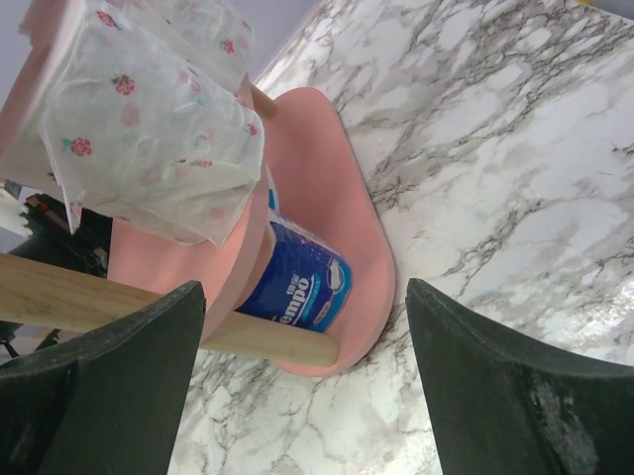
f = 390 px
[INFO] depth to the spot at pixel 278,423: 16.2 inches
[INFO] the spot at pixel 581,229 z distance from camera: 11.6 inches
[INFO] the spot at pixel 436,52 minus the spot at pixel 491,176 depth: 3.6 inches
[INFO] the spot at pixel 436,52 to the spot at pixel 314,193 straight line: 8.4 inches
[INFO] more distant of the spot at pixel 111,195 / the spot at pixel 314,193: the spot at pixel 314,193
[INFO] Distance (the spot at pixel 278,423, the spot at pixel 581,229): 13.3 inches
[INFO] Euclidean distance the spot at pixel 112,48 to the spot at pixel 111,195: 2.8 inches
[INFO] sensor-to-spot at pixel 112,48 distance: 7.0 inches
